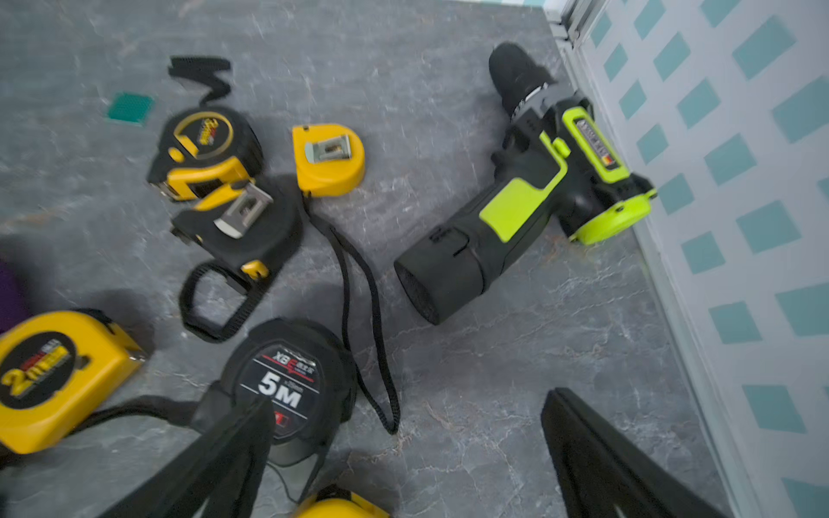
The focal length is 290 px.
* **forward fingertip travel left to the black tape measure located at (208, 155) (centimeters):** 14.2
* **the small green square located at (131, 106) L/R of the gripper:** left
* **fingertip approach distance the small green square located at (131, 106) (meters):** 0.210
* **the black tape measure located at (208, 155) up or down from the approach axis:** up
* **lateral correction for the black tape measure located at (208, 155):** left
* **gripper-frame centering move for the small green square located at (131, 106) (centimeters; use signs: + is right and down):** (-24.2, -8.0)
